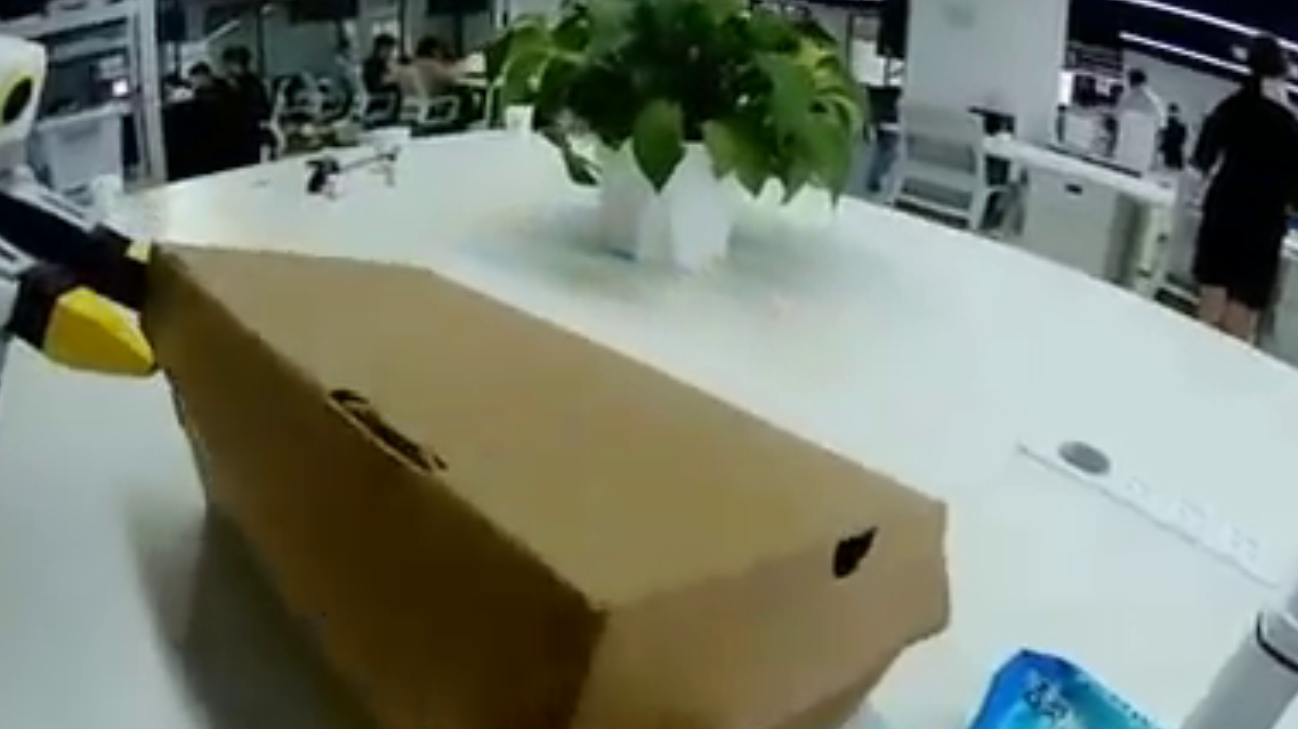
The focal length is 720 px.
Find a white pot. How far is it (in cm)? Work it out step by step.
Pixel: (676, 227)
Edges: (601, 207), (738, 207)
Size in the image = 738 - 601 = 137 px
True size: about 14.1 cm
Depth = focal length * true size / size in the image = 720 * 14.1 / 137 = 74.1 cm
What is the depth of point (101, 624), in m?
0.259
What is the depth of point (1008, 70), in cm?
413.1
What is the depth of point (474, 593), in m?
0.101
